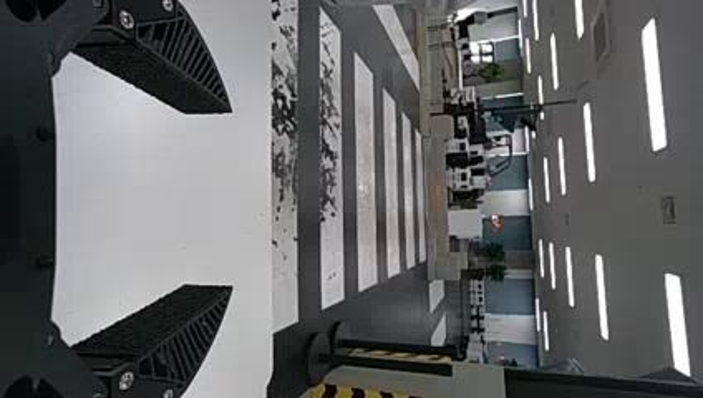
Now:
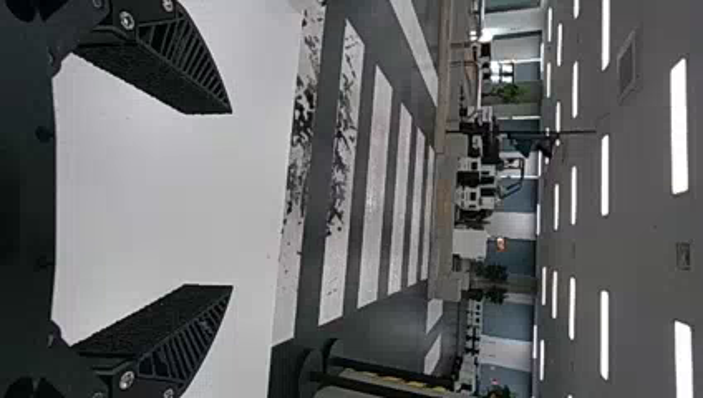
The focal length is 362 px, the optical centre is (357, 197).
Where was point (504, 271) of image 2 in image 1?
[502, 248]
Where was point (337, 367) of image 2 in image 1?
[345, 348]
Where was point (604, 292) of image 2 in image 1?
[598, 256]
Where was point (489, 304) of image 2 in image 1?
[491, 282]
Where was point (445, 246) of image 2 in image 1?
[441, 228]
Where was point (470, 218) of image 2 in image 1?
[463, 199]
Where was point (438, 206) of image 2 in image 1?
[430, 189]
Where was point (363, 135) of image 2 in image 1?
[348, 121]
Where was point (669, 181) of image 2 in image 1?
[648, 139]
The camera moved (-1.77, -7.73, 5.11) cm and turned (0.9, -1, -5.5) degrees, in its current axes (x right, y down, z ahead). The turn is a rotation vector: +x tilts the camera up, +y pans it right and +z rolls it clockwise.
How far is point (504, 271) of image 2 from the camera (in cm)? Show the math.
Same point in image 1: (502, 248)
Lens distortion: small
Without the rotation = (502, 248) rotated by (-0.9, 1, 5.5) degrees = (504, 268)
Shift in y = 268 - 271 = -3 px, too small to triangulate
Depth ≈ 1391.3 cm
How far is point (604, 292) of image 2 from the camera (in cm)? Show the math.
Same point in image 1: (598, 256)
Lens distortion: small
Without the rotation = (598, 256) rotated by (-0.9, 1, 5.5) degrees = (601, 286)
Shift in y = 286 - 292 = -6 px, too small to triangulate
Depth ≈ 537.1 cm
